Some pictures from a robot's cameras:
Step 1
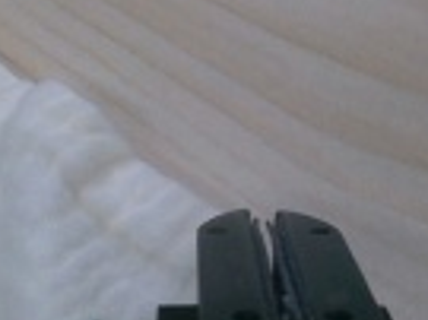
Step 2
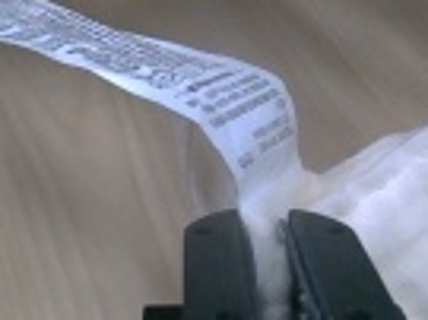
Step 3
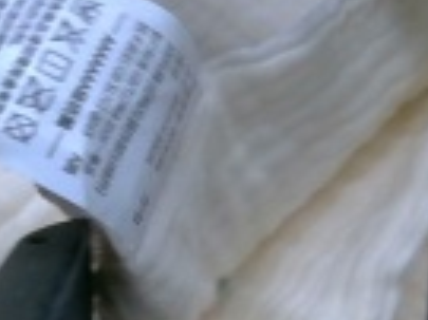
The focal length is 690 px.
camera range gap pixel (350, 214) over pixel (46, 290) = 6.1 cm
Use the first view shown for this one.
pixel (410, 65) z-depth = 13.2 cm
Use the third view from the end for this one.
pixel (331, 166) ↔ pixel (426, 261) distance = 2.4 cm
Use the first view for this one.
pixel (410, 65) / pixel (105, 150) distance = 5.9 cm
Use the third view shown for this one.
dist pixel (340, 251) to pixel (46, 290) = 6.9 cm
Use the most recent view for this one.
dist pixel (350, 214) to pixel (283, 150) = 1.9 cm
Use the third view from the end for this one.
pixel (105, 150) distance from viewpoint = 12.1 cm
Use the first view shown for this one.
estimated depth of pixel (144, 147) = 13.1 cm
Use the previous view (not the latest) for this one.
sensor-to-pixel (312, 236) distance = 9.9 cm
